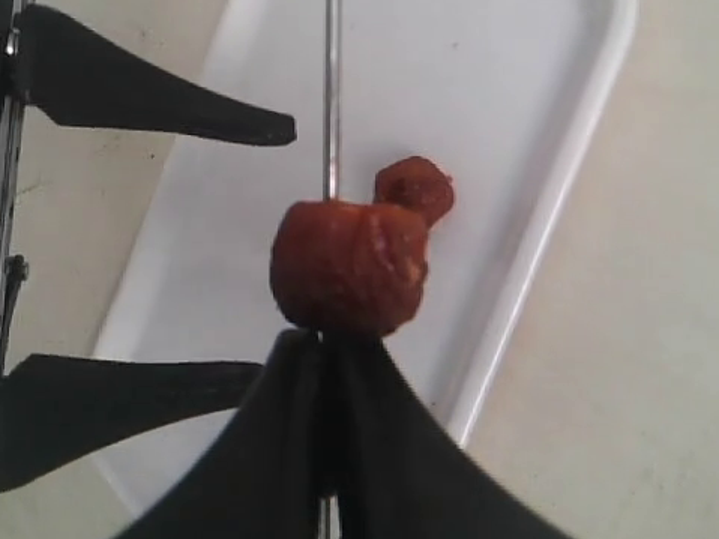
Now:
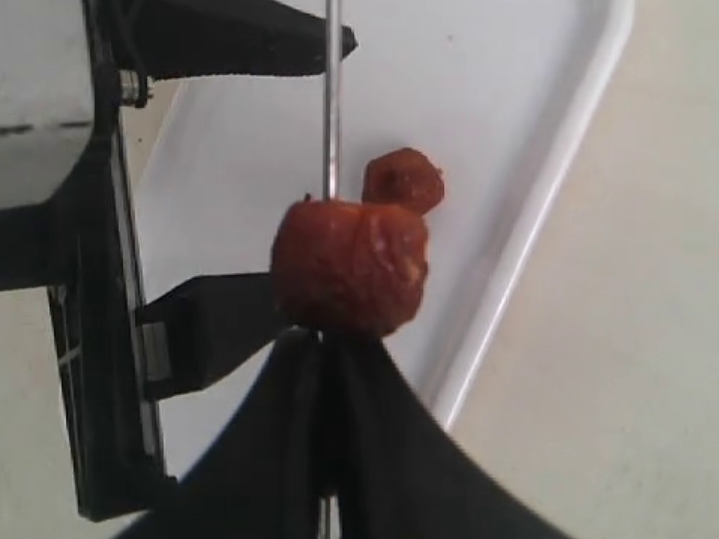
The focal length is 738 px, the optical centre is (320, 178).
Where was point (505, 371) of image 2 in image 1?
[521, 377]
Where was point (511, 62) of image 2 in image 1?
[516, 67]
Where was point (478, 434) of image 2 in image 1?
[497, 442]
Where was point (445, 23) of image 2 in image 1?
[449, 31]
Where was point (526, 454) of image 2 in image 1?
[546, 460]
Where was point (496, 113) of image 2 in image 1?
[503, 119]
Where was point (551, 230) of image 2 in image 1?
[563, 234]
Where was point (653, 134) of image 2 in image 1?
[662, 135]
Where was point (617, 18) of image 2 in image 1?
[621, 21]
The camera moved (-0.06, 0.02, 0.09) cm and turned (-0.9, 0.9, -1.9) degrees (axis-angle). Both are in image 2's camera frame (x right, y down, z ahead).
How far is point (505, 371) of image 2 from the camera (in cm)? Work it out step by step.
Same point in image 1: (521, 377)
Lens distortion: small
Corrected for the turn = (521, 377) rotated by (0.9, -0.9, 1.9) degrees = (501, 370)
Disparity in x = 501 − 505 = -4 px, too small to triangulate
Depth ≈ 21.4 cm
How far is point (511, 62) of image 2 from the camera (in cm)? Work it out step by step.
Same point in image 1: (516, 67)
Lens distortion: small
Corrected for the turn = (516, 67) rotated by (0.9, -0.9, 1.9) degrees = (508, 62)
Disparity in x = 508 − 511 = -3 px, too small to triangulate
Depth ≈ 23.6 cm
